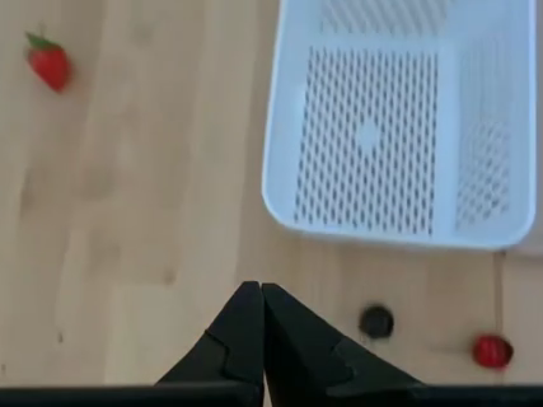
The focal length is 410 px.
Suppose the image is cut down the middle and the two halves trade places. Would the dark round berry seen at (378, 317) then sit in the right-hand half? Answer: no
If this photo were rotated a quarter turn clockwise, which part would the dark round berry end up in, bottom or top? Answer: bottom
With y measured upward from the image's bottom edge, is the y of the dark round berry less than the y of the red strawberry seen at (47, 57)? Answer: yes
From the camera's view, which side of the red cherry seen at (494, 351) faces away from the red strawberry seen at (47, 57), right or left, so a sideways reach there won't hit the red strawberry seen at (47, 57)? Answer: right
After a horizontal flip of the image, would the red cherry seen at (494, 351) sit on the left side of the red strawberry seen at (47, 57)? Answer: yes
